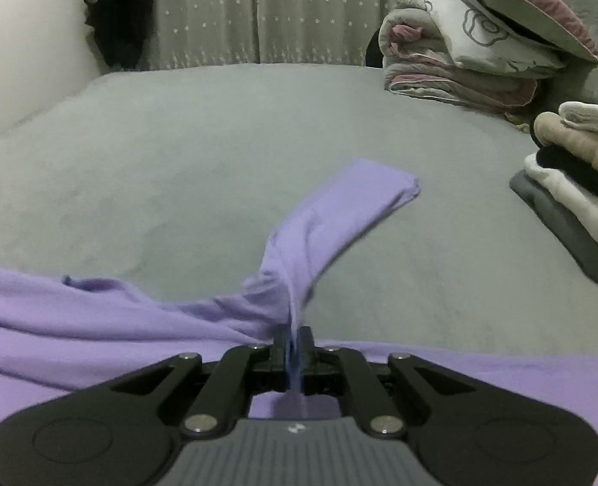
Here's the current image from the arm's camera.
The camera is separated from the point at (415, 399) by 6.5 cm.
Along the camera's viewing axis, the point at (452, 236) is 26.4 cm out.
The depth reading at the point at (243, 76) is 95.5 cm.
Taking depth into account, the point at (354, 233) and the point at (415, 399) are 20.0 cm apart.
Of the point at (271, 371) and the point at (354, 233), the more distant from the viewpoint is the point at (354, 233).
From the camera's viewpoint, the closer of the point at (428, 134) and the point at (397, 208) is the point at (397, 208).
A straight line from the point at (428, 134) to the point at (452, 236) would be 30.2 cm long.
